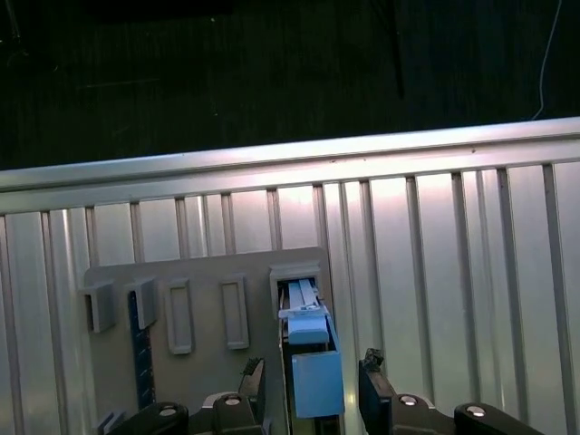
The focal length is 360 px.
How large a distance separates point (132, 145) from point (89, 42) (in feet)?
1.181

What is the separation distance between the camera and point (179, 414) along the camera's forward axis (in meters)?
0.107

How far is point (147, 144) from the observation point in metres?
1.120

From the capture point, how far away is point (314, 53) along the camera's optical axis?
44.19 inches

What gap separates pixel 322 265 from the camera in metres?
0.303

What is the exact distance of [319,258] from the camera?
0.302 meters

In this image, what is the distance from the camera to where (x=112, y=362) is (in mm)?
300

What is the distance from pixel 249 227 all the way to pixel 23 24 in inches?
51.52

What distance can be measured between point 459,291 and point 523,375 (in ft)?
0.302

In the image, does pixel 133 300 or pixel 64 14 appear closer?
pixel 133 300

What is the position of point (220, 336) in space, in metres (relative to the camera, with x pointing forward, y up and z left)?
(0.300, -0.095, 0.057)

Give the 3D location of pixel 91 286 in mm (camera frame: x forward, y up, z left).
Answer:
(286, -52, 159)

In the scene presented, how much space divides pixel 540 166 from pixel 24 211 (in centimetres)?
44.8

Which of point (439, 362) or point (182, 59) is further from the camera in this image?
point (182, 59)

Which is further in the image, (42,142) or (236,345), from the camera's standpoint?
(42,142)

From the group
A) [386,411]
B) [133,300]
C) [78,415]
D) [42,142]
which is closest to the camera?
[386,411]

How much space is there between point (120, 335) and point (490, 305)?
12.50 inches

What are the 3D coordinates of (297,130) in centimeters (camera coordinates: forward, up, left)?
(111.8, 28.7, -2.8)

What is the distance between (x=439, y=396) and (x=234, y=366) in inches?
7.05

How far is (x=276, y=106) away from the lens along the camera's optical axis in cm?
112.0

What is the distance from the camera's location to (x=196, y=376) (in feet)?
0.989

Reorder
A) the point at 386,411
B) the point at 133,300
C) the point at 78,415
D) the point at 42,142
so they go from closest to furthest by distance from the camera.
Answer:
the point at 386,411 → the point at 133,300 → the point at 78,415 → the point at 42,142

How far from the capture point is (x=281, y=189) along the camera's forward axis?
1.010 feet
